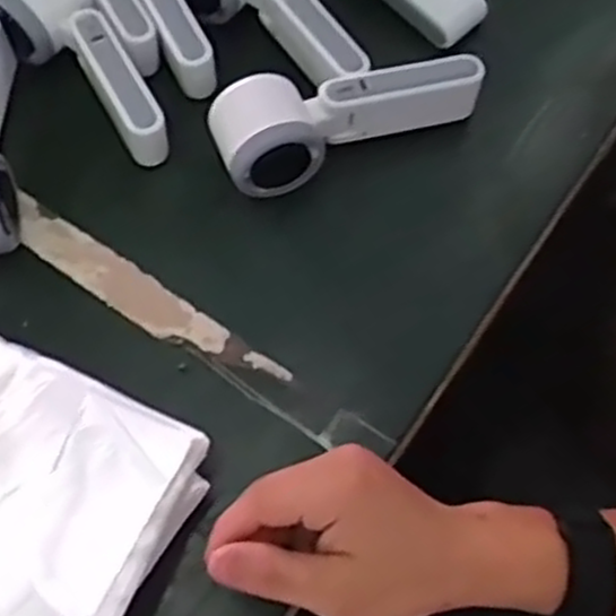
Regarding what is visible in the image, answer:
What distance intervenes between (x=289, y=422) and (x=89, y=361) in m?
0.12

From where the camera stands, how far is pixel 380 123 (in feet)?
1.73

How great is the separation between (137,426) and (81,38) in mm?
254

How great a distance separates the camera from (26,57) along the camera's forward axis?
56.6cm

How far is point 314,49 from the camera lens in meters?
0.54

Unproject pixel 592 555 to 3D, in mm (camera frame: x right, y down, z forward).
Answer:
(135, 117, 418)

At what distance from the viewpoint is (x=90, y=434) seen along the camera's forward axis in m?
0.43

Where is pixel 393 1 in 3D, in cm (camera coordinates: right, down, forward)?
(5.9, -20.9, 58.0)

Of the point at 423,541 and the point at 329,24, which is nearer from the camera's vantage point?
the point at 423,541

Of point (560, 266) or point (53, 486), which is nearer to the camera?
point (53, 486)

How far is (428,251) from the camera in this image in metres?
0.56

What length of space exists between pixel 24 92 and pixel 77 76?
0.132 ft

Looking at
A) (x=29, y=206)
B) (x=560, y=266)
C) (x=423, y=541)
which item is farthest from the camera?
(x=560, y=266)

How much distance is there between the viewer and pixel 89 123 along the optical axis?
565 mm

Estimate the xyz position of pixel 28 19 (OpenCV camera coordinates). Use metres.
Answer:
(-0.177, -0.183, 0.541)

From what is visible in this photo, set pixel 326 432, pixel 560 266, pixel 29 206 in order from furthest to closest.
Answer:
pixel 560 266 → pixel 29 206 → pixel 326 432

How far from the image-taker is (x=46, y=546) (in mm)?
407

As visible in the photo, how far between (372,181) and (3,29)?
0.26 m

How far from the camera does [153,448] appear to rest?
0.42m

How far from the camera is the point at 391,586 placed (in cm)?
39.7

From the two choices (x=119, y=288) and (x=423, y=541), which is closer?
(x=423, y=541)

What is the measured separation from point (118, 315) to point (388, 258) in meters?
0.18

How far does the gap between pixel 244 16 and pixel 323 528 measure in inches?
14.21
